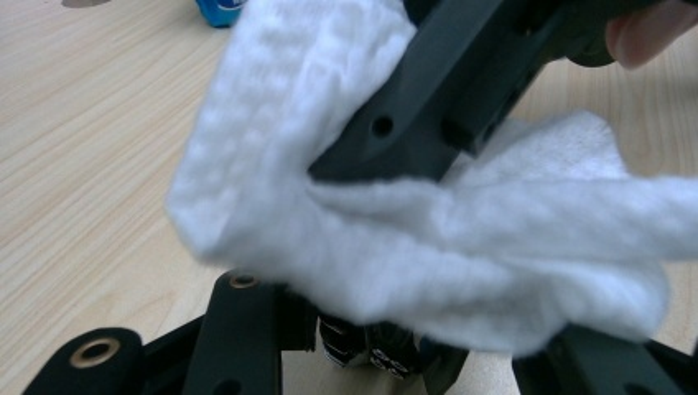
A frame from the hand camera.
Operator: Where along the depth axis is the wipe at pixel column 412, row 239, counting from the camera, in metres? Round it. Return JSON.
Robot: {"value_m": 0.06}
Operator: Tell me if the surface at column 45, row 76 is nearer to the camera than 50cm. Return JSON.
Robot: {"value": true}
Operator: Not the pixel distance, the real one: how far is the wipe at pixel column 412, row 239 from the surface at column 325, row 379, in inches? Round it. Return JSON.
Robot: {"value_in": 3}
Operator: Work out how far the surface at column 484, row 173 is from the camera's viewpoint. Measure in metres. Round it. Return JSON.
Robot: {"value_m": 0.06}
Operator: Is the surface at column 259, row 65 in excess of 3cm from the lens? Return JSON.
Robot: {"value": true}
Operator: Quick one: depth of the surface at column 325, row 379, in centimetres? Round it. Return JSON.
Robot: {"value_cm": 11}
